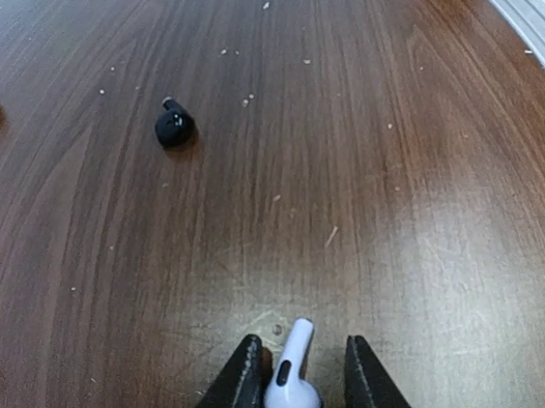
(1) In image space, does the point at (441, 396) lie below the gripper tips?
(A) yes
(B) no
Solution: A
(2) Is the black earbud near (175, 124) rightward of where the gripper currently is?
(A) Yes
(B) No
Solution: B
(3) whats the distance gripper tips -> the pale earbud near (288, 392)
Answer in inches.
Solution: 0.6 in
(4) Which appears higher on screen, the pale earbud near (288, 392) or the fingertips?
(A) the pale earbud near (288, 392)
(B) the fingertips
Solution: B
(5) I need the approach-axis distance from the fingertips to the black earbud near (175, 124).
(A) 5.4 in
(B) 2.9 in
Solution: B
